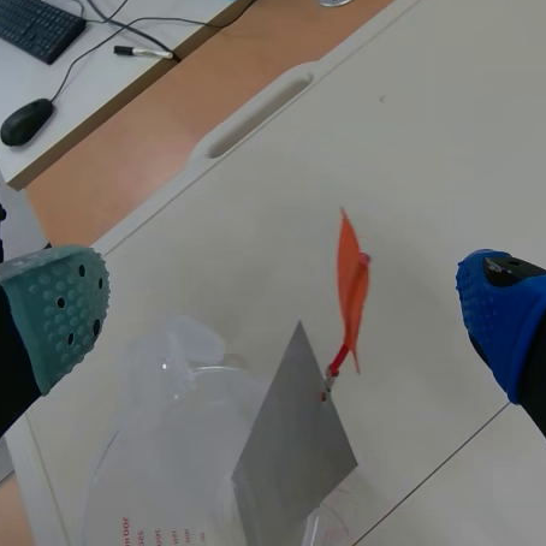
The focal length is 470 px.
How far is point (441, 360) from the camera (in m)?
0.256
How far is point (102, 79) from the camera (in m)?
0.818
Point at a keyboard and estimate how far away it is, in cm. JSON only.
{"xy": [29, 23], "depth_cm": 96.0}
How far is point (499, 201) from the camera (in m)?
0.286
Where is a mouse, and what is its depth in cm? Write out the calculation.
Pixel: (22, 125)
Endpoints: (5, 142), (47, 100)
Span in the image = sqrt((47 - 5)^2 + (142 - 100)^2) = 59 px
Physical span: about 10.2 cm
Depth = focal length * physical span / span in the image = 470 * 10.2 / 59 = 81.3 cm
